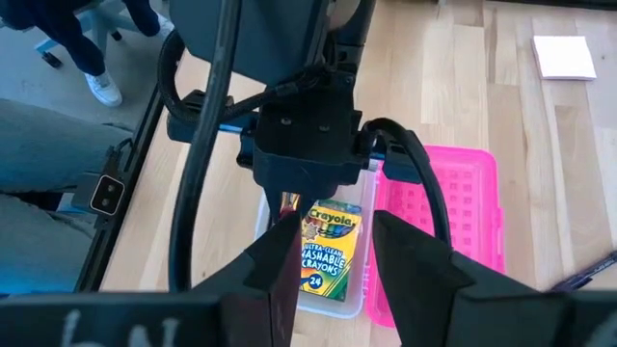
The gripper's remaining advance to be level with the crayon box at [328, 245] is 0.21 meters.
